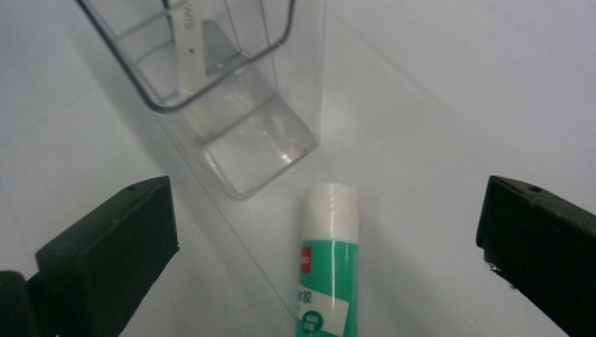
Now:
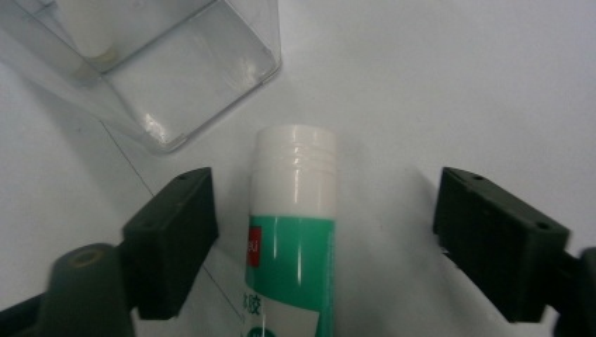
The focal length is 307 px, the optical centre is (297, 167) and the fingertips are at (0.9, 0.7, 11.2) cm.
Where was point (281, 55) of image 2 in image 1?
[320, 133]
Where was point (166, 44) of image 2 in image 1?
[242, 126]
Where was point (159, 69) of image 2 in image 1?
[238, 142]
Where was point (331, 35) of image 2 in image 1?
[353, 120]
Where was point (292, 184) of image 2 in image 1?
[329, 220]
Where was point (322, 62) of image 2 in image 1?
[347, 139]
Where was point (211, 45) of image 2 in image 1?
[271, 127]
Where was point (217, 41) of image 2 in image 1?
[275, 124]
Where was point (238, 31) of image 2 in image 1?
[289, 117]
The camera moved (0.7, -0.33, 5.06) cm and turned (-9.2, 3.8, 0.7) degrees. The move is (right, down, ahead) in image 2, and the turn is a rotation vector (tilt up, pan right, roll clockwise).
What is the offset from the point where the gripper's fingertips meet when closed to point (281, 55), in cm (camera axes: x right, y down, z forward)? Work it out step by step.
In image 1: (320, 133)
Lens distortion: small
Without the rotation = (320, 133) rotated by (9.2, -3.8, -0.7) degrees = (299, 82)
Disparity in y = 82 - 55 = 27 px
Pixels from centre = 82 - 167 = -85 px
Depth = (focal length · move down - pixels from centre · move ahead) / disparity = (307 · (-0.33) - (-85) · 5.06) / 27 = (-101.31 - (-430.1)) / 27 = 328.79 / 27 = 12.2 cm
Right of the camera = (x - centre x) · depth / focal length = (281 - 297) · 12.2 / 307 = -0.6 cm
Down from the camera = (y - centre y) · depth / focal length = (55 - 167) · 12.2 / 307 = -4.5 cm
Offset = (right, down, depth) - fingertips = (-0.6, -4.5, 12.2) - (0.9, 0.7, 11.2) = (-1.5, -5.2, 1.0) cm
Is that point where the fingertips would close? no
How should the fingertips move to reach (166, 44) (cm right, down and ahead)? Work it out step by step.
In image 1: (242, 126)
Lens distortion: small
Without the rotation = (242, 126) rotated by (9.2, -3.8, -0.7) degrees = (217, 74)
Disparity in x = 217 - 166 = 51 px
Pixels from centre = 217 - 297 = -80 px
Depth = (focal length · move right - pixels from centre · move ahead) / disparity = (307 · 0.7 - (-80) · 5.06) / 51 = (214.9 - (-404.8)) / 51 = 619.7 / 51 = 12.2 cm
Right of the camera = (x - centre x) · depth / focal length = (166 - 297) · 12.2 / 307 = -5.2 cm
Down from the camera = (y - centre y) · depth / focal length = (44 - 167) · 12.2 / 307 = -4.9 cm
Offset = (right, down, depth) - fingertips = (-5.2, -4.9, 12.2) - (0.9, 0.7, 11.2) = (-6.1, -5.6, 1.0) cm
Is that point where the fingertips would close? no
